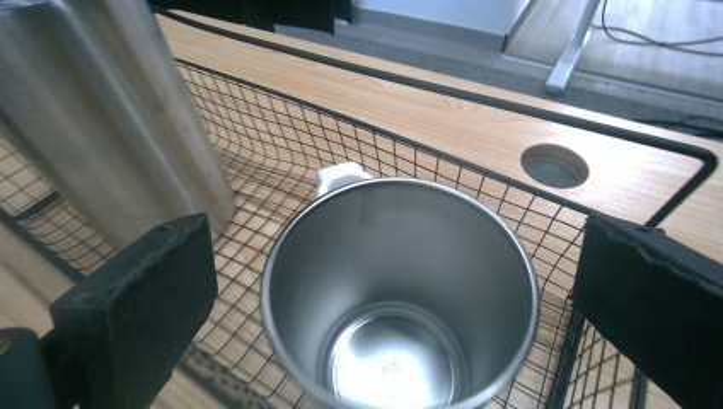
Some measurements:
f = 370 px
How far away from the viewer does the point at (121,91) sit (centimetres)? ~16.8 cm
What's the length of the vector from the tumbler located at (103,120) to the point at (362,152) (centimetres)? ~18.5 cm
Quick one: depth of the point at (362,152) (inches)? ~12.2 in
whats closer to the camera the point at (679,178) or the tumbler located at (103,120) the tumbler located at (103,120)
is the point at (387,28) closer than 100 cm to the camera no
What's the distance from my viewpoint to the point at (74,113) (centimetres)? ~16.1 cm
